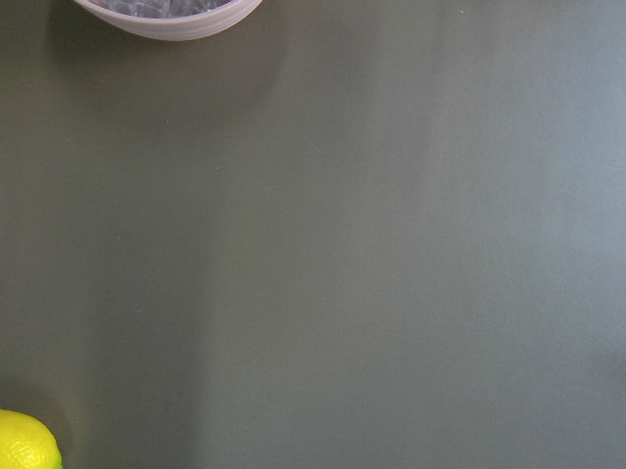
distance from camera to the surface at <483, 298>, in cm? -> 39.6 cm
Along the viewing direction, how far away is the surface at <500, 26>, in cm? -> 41.0 cm
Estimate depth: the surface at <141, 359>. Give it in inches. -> 14.5 in
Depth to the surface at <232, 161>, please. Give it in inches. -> 15.1 in
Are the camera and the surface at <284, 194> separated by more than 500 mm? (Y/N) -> N
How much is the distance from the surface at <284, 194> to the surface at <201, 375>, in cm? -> 16.5 cm
